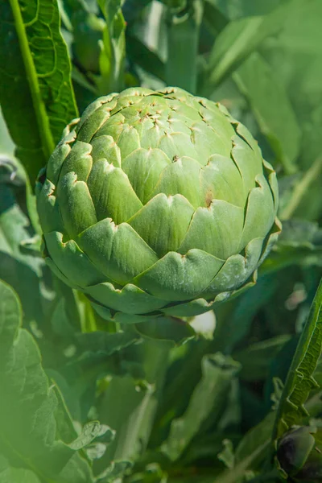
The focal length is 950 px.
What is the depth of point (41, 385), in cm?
43.5
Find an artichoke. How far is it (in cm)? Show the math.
Location: (155, 206)
Edges: (39, 208), (276, 201)
Size in pixels = √((276 - 39)² + (208 - 201)²) = 237 px
True size ≈ 10.5 cm
Depth = focal length · true size / size in pixels = 950 · 10.5 / 237 = 42.1 cm
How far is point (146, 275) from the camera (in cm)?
41.5
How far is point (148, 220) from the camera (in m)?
0.414
